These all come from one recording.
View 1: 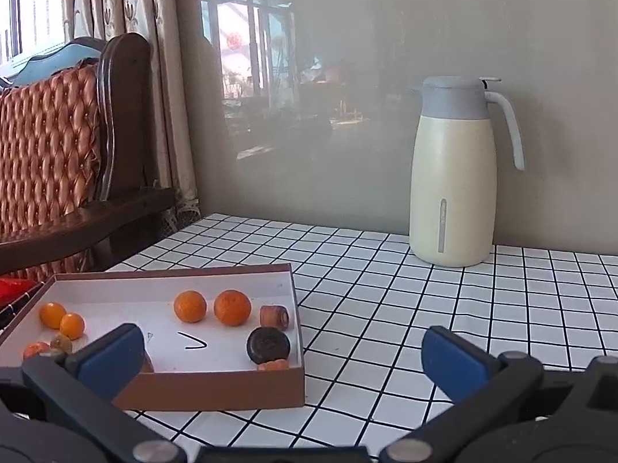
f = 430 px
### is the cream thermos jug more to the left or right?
Right.

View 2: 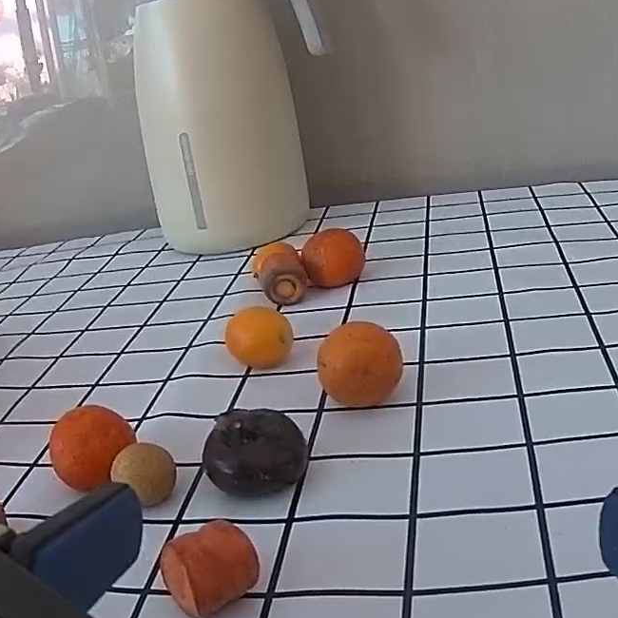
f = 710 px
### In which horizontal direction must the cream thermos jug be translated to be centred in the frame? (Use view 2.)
Right.

